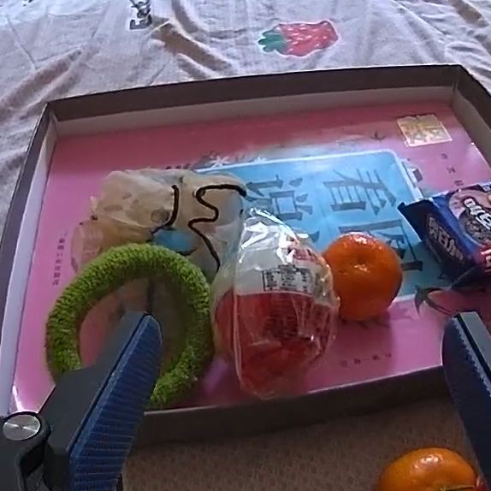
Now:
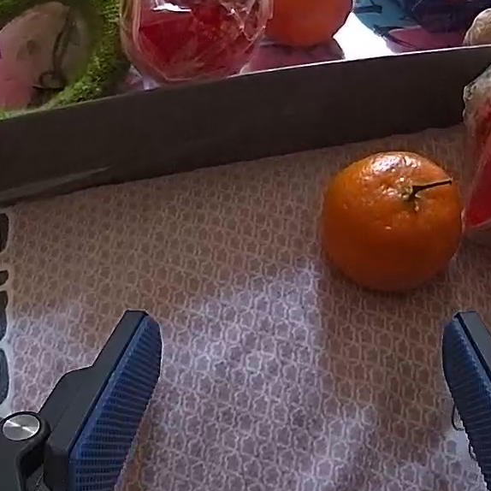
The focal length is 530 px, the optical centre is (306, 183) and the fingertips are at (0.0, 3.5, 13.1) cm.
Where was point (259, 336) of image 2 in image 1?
out of view
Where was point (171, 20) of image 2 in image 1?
[265, 352]
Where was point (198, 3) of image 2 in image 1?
[286, 337]
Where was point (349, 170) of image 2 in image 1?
[397, 465]
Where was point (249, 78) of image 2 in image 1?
[325, 392]
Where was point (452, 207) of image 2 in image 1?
out of view
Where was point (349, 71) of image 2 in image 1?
[401, 381]
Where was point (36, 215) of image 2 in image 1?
[144, 467]
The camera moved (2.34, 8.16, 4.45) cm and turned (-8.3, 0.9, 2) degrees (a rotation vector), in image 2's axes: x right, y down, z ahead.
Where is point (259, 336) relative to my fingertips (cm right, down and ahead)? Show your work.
Match in image 1: out of view, so can't triangulate
Estimated depth ≈ 13.4 cm
Right of the camera = (x - centre x) * depth / focal length = (259 - 306) * 13.4 / 530 = -1.2 cm
Down from the camera = (y - centre y) * depth / focal length = (336 - 183) * 13.4 / 530 = 3.9 cm
From the fingertips = (right, down, depth) - fingertips = (-1.2, 3.9, 13.4) - (0.0, 3.5, 13.1) = (-1.2, 0.4, 0.3) cm
Would closing now pinch that exact spot? yes
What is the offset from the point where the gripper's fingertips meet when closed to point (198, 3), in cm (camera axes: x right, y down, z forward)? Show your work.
Match in image 1: (286, 337)
Lens distortion: large, but it has little effect on this depth
With the camera's turn undone = (286, 337) rotated by (8.3, -0.9, -2) degrees = (282, 257)
Disparity in y = 257 - 3 = 254 px
Pixels from centre = 257 - 183 = 74 px
Depth = (focal length * move down - pixels from centre * move ahead) / disparity = (530 * 8.16 - 74 * 4.45) / 254 = (4324.8 - 329.3) / 254 = 3995.5 / 254 = 15.7 cm
Right of the camera ≈ -3.4 cm
Down from the camera ≈ -5.6 cm
From the fingertips = (right, down, depth) - fingertips = (-3.4, -5.6, 15.7) - (0.0, 3.5, 13.1) = (-3.4, -9.1, 2.6) cm
Would closing now pinch that exact spot? no
